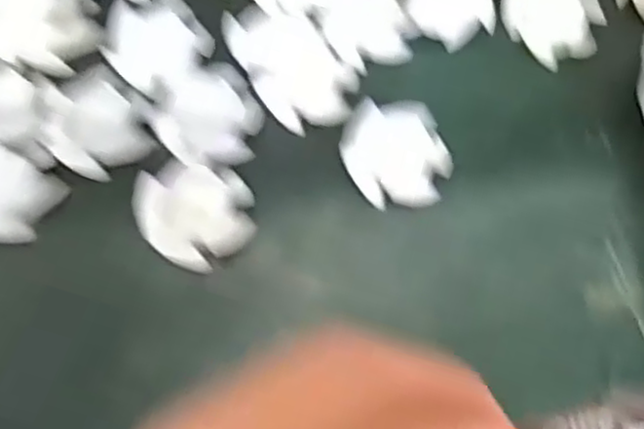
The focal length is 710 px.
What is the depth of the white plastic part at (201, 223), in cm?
27.9
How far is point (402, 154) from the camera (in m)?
0.291
